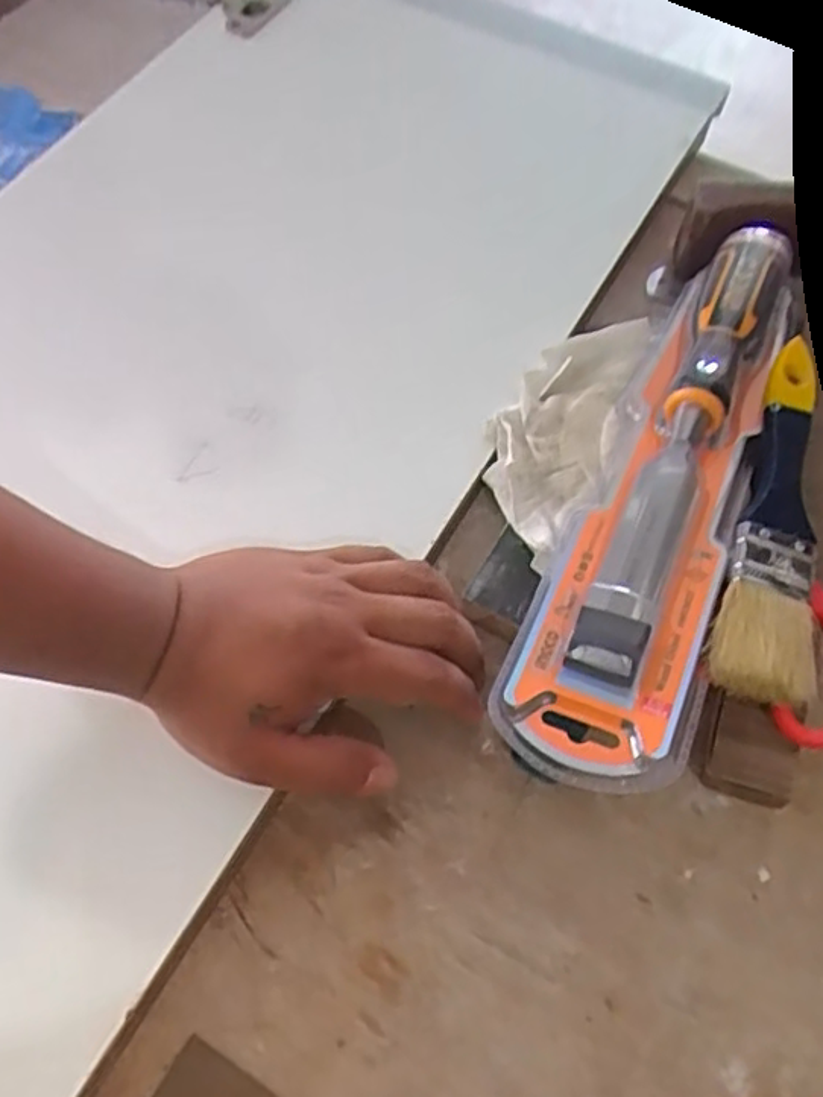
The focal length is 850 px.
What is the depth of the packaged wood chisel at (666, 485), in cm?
40.7
